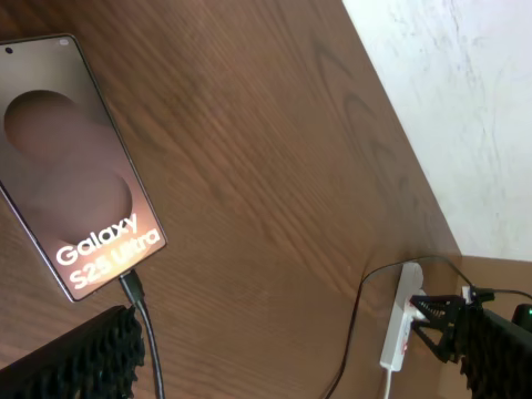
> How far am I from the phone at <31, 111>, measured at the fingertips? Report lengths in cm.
22.3
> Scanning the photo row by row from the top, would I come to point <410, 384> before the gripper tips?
no
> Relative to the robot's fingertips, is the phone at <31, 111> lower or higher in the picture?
higher
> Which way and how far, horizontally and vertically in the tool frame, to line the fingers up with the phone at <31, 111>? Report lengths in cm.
16.7 left / 2.6 up
